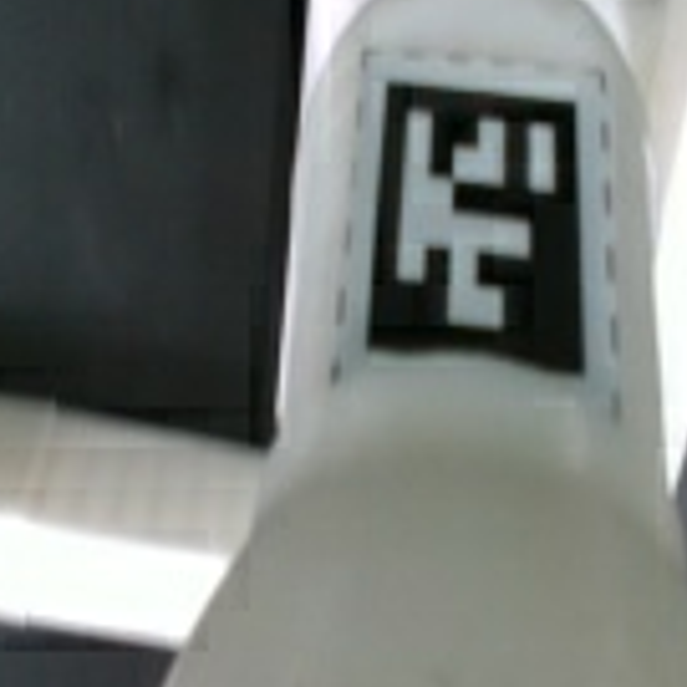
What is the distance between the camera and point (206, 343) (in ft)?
0.773

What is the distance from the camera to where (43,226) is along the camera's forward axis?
22.5 cm

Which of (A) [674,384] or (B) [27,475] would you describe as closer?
(A) [674,384]

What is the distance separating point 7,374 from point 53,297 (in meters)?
0.022

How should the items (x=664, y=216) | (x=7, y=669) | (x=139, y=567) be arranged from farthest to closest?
(x=7, y=669), (x=139, y=567), (x=664, y=216)

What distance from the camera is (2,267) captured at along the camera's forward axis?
228 millimetres

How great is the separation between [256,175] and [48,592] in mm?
87

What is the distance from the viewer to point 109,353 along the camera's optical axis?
23.7 cm

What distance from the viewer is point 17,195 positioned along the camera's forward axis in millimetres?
222

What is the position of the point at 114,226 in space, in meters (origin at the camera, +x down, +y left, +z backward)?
(-0.018, 0.063, -0.224)

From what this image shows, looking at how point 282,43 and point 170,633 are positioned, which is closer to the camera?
point 282,43

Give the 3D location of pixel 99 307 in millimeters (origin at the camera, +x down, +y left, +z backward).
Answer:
(-6, 69, -232)

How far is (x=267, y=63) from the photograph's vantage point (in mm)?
210

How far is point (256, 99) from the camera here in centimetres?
21.3

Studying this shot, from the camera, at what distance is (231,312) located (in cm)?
23.3

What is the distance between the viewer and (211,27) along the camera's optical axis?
20.8cm

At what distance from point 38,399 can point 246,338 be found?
6.3 cm

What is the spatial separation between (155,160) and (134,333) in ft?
0.106

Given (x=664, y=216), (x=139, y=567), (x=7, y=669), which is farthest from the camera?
(x=7, y=669)

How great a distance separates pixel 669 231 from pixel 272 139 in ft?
0.333

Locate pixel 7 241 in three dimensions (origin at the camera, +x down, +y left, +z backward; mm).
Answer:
(-16, 92, -226)

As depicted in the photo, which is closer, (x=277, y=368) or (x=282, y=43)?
(x=282, y=43)

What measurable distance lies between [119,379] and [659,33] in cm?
15.7
